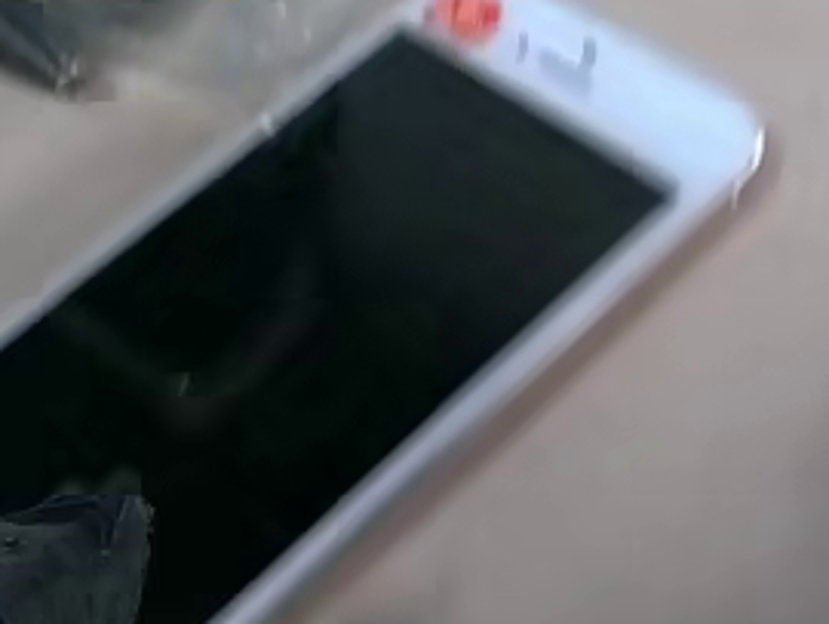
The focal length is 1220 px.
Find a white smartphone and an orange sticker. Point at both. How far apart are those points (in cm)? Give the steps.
White smartphone: pixel (486, 93), depth ≈ 16.2 cm
Orange sticker: pixel (468, 13), depth ≈ 17.0 cm
Gap in the image plane ≈ 1.4 cm
Depth gap = 17.0 - 16.2 = 0.8 cm
Straight-line distance = √(gap in the image plane² + depth gap²) = √(1.4² + 0.8²) = 1.6 cm
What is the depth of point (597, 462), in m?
0.132
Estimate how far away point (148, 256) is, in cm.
15.5
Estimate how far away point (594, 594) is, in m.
0.124
